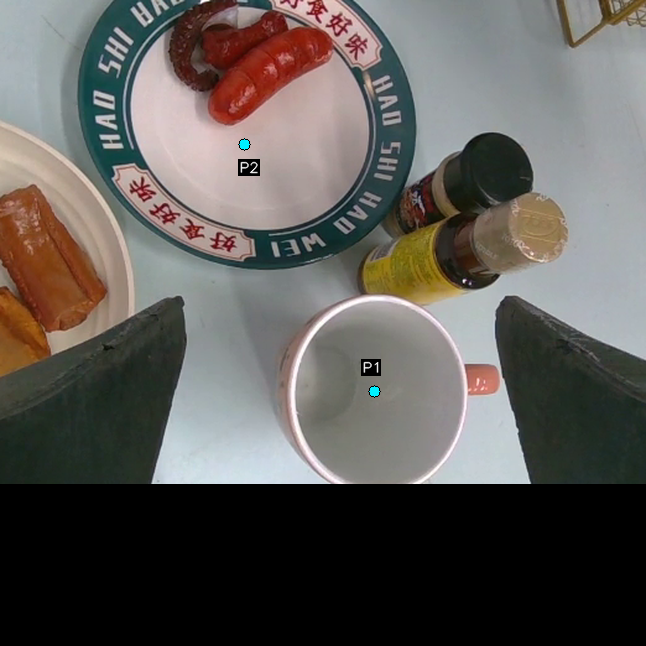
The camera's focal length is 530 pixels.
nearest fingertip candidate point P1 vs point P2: point P1
